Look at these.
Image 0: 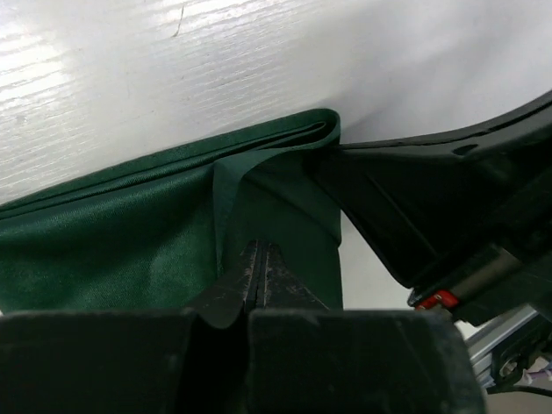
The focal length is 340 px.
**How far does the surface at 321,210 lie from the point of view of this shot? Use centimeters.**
19.8

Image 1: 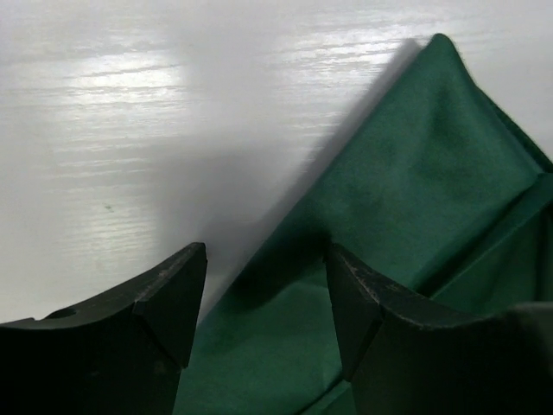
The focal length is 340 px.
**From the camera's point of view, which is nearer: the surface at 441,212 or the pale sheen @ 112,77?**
pale sheen @ 112,77

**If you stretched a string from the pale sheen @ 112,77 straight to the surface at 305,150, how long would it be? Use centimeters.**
7.8

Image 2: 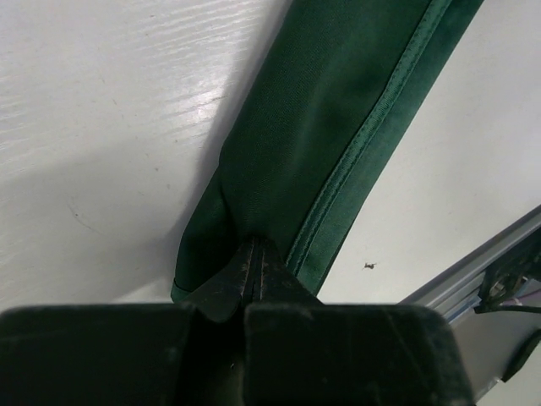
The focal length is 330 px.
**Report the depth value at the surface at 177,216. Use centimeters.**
13.4

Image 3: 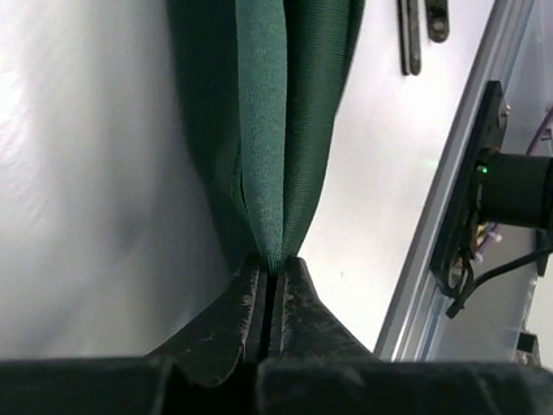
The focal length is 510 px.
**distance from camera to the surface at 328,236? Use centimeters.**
25.6

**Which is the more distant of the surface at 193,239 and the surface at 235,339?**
surface at 193,239

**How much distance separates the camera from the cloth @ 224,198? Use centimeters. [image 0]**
16.5

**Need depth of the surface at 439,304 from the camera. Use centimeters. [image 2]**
33.1

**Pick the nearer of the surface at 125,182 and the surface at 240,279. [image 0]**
surface at 240,279

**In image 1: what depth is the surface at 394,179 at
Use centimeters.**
14.9

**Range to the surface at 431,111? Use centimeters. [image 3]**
35.4

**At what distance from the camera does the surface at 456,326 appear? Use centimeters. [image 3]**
47.4

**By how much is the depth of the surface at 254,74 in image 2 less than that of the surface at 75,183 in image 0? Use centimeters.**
2.4

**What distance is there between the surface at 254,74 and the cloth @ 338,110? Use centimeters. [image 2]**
3.9

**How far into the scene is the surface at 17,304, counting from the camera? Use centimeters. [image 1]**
14.8

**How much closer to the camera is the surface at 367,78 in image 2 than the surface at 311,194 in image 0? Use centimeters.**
5.3

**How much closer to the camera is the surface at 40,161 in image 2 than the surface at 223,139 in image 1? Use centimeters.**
3.5

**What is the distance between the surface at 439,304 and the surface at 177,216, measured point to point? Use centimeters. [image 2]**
30.1

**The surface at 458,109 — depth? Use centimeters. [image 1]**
13.9

